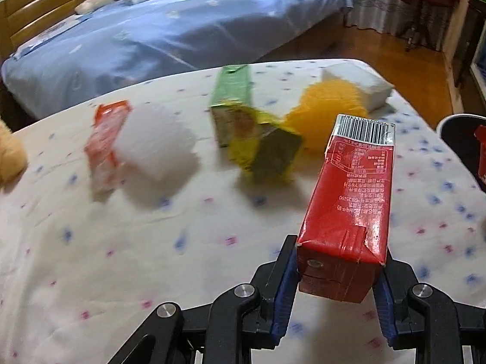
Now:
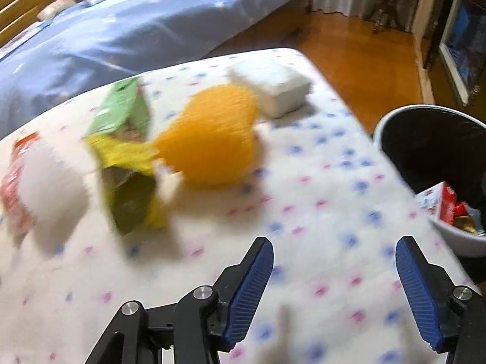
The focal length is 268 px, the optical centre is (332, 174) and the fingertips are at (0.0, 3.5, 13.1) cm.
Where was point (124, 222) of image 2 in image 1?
[262, 172]
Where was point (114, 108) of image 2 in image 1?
[229, 87]
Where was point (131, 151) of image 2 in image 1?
[273, 117]
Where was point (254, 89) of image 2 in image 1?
[354, 87]
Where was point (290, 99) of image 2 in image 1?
[378, 99]
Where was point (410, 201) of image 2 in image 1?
[470, 178]
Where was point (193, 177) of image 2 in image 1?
[317, 146]
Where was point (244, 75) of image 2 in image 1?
[339, 76]
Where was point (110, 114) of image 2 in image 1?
[227, 91]
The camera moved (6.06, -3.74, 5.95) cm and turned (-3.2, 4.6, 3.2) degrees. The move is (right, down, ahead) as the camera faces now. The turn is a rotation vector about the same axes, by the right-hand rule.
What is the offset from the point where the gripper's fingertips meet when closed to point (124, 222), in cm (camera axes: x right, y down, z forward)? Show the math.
In image 1: (262, 172)
Lens distortion: too large to triangulate
Estimated depth: about 12.2 cm
Right of the camera: about -12.4 cm
Down from the camera: about 2.8 cm
From the fingertips = (right, down, depth) - fingertips = (-12.4, 2.8, 12.2) - (0.0, 3.5, 13.1) = (-12.4, -0.7, -0.9) cm
Between the fingers? no
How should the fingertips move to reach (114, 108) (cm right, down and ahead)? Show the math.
In image 1: (229, 87)
Lens distortion: too large to triangulate
Estimated depth: about 16.2 cm
Right of the camera: about -18.2 cm
Down from the camera: about -5.5 cm
From the fingertips = (right, down, depth) - fingertips = (-18.2, -5.5, 16.2) - (0.0, 3.5, 13.1) = (-18.2, -9.0, 3.1) cm
Between the fingers? no
